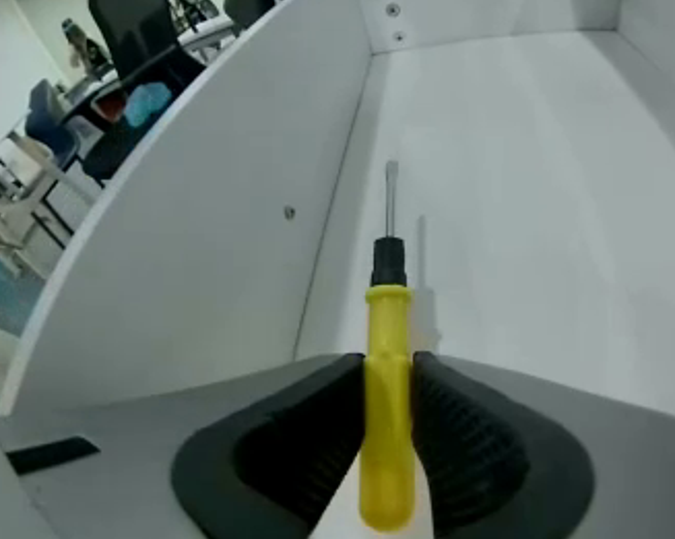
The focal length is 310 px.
Of the open white drawer @ (265, 153) and the screwdriver @ (389, 378), which is a longer way from the camera?
Answer:
open white drawer
Work out how far the surface at (166, 69) is from the camera's viewpoint. In inches, please.
Answer:
34.4
What depth would a depth sensor at the camera report for the surface at (349, 7) (inches)?
Answer:
9.1
is the surface at (147, 201) more distant from the lens than the surface at (626, 5)
Answer:
no
Which one is closer to the lens, the surface at (607, 288) or the surface at (533, 65), in this image?
Answer:
surface at (607, 288)
How far into the scene is the surface at (279, 209), counting from the camera (inches)?
Answer:
6.2
Quick check: how far is the surface at (147, 201) from the screwdriver @ (389, 378) (inches)?
Answer:
4.0
Distance of the surface at (533, 65) relative to the surface at (166, 69) (inches)?
Answer:
44.2
